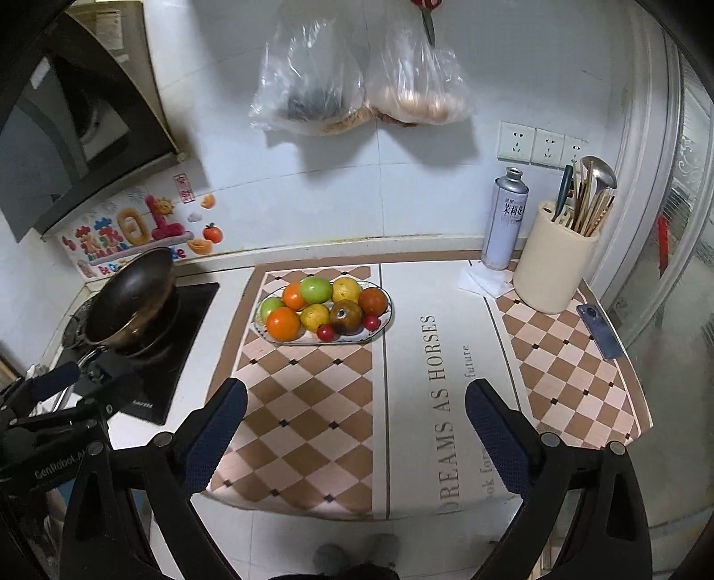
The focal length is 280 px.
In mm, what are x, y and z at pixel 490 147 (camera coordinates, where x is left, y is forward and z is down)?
(-288, 468, -331)

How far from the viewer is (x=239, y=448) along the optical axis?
0.378 metres

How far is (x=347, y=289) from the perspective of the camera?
51.8 centimetres

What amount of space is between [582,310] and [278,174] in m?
0.753

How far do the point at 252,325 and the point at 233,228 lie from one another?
0.865 ft

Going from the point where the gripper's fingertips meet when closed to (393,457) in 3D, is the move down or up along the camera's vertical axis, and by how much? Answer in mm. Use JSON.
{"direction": "down", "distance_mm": 189}

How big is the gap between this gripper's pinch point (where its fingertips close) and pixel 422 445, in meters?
0.307

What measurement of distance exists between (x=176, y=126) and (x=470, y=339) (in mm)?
764

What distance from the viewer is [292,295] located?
21.13 inches

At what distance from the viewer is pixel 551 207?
0.436 metres

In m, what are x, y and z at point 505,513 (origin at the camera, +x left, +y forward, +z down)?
(-0.611, 0.748, 0.857)

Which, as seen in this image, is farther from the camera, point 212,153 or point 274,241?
point 274,241

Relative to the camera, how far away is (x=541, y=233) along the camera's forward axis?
1.397 feet

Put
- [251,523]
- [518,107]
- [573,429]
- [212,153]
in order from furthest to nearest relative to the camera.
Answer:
[251,523]
[212,153]
[518,107]
[573,429]

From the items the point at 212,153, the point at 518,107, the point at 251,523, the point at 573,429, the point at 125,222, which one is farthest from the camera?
the point at 251,523

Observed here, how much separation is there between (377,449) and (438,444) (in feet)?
0.301

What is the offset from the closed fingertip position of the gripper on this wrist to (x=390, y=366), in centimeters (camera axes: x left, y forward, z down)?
(-5.9, 33.5, 7.3)

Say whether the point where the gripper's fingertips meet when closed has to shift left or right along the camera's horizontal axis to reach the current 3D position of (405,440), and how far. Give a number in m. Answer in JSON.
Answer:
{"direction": "right", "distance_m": 0.074}

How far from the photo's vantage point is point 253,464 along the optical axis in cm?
35.9

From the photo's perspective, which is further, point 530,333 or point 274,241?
point 274,241

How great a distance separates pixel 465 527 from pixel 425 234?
1.082 metres

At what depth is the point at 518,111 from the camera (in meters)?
0.392

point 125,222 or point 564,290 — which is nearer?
point 564,290

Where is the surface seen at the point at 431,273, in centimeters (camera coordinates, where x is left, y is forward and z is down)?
(-17.5, 61.5, -6.7)

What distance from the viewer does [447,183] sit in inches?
21.38

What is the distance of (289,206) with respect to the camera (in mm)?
596

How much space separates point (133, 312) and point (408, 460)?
71.3 cm
